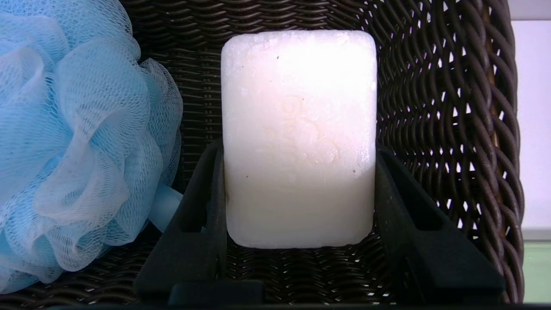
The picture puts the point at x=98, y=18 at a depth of 11 cm.
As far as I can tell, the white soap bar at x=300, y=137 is 11 cm from the camera.
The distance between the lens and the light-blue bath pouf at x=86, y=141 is 9 cm.
